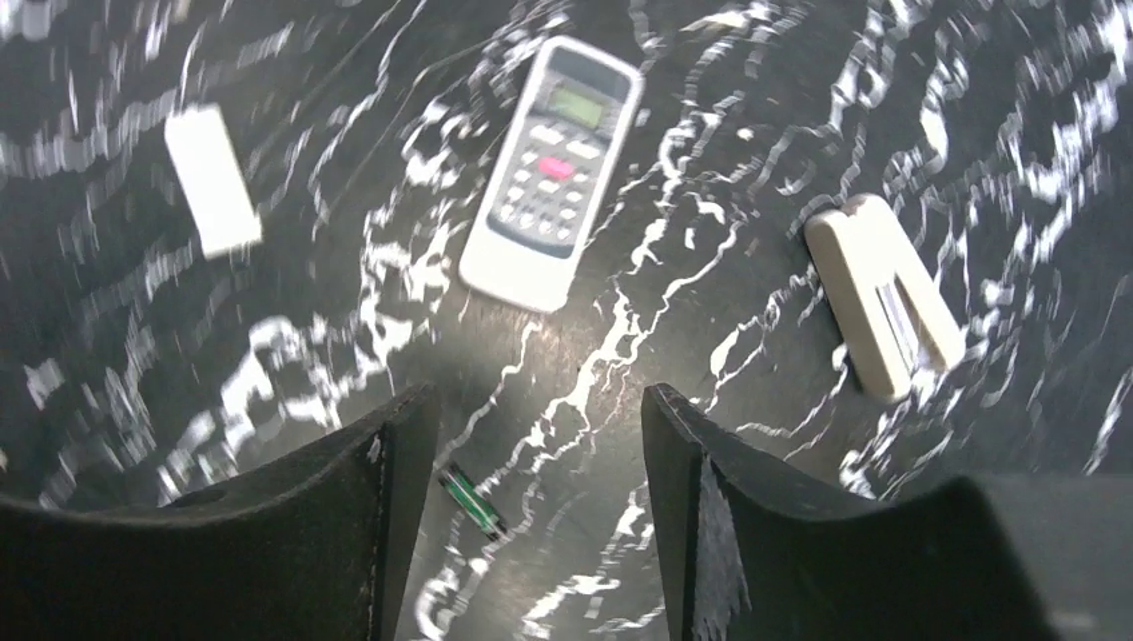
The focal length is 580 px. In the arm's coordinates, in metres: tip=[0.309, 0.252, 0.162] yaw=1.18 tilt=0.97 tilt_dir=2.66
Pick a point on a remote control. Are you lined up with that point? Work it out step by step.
Remote control: at (572, 120)
Going straight down, the gripper lands at: (511, 386)
Offset right in the image ≈ 0.030 m
Offset up in the image ≈ 0.130 m
Image right, in the arm's axes = (cos(yaw), sin(yaw)) = (cos(1.18), sin(1.18)) = (0.381, 0.925)
Image up, in the arm's axes = (-sin(yaw), cos(yaw)) = (-0.925, 0.381)
Move = offset right × image right + offset up × image up = 0.030 × (0.381, 0.925) + 0.130 × (-0.925, 0.381) = (-0.109, 0.077) m
Goal = tip + move = (0.309, 0.252) + (-0.109, 0.077) = (0.200, 0.329) m
Length of the move = √((-0.109)² + 0.077²) = 0.133 m
Lined up (within 0.02 m)? 0.133 ≥ 0.02, so no
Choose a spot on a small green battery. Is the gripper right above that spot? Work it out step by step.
Small green battery: at (454, 481)
Going straight down, the gripper lands at: (511, 386)
Offset right in the image ≈ -0.027 m
Offset up in the image ≈ -0.047 m
Image right, in the arm's axes = (cos(yaw), sin(yaw)) = (cos(1.18), sin(1.18)) = (0.381, 0.925)
Image up, in the arm's axes = (-sin(yaw), cos(yaw)) = (-0.925, 0.381)
Move = offset right × image right + offset up × image up = -0.027 × (0.381, 0.925) + (-0.047) × (-0.925, 0.381) = (0.033, -0.043) m
Goal = tip + move = (0.309, 0.252) + (0.033, -0.043) = (0.342, 0.209) m
Length of the move = √(0.033² + (-0.043)²) = 0.054 m
Lined up (within 0.02 m)? 0.054 ≥ 0.02, so no
